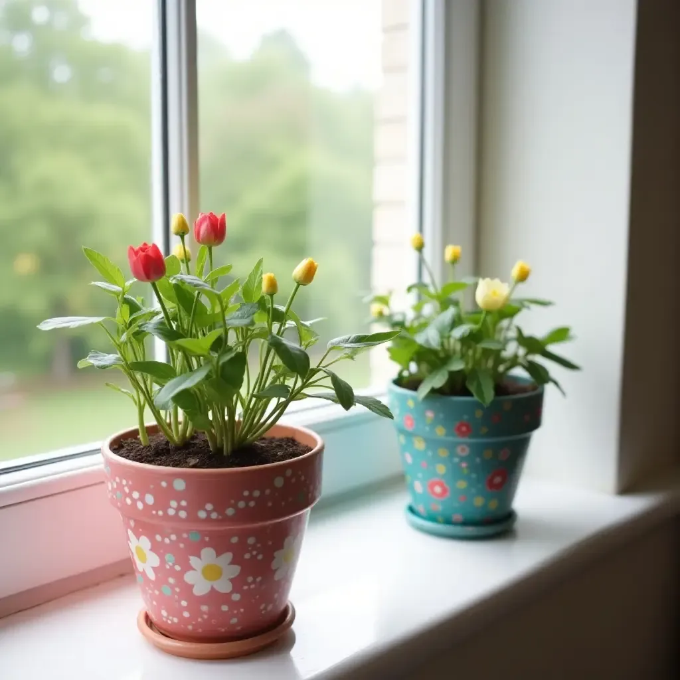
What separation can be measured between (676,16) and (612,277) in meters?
0.38

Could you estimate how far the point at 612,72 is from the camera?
39.9 inches

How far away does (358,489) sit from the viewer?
3.53 feet

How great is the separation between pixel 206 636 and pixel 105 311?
1.24ft

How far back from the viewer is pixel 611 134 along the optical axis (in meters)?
1.02

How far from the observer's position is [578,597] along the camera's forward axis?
94 cm

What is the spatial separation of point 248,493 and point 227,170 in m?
0.49

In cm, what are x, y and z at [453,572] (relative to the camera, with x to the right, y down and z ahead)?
(12, 25, 83)

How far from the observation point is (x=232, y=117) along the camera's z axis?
960mm

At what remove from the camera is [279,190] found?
1.05 m

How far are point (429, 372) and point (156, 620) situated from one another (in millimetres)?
429

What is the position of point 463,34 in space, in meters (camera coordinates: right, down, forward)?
(0.18, -0.45, 1.14)

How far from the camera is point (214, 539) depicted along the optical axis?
0.61 m

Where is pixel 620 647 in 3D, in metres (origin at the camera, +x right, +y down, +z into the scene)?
(0.38, 0.41, 1.03)

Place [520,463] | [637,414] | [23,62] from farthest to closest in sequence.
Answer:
[637,414], [520,463], [23,62]

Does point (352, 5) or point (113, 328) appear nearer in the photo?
point (113, 328)

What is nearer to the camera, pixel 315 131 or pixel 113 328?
pixel 113 328

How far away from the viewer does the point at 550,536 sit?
928 millimetres

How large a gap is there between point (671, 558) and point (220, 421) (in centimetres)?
79

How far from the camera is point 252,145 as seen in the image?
3.27ft

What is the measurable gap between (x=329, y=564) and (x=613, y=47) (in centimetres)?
75

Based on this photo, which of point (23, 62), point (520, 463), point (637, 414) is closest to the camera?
point (23, 62)

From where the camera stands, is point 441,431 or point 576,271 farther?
point 576,271
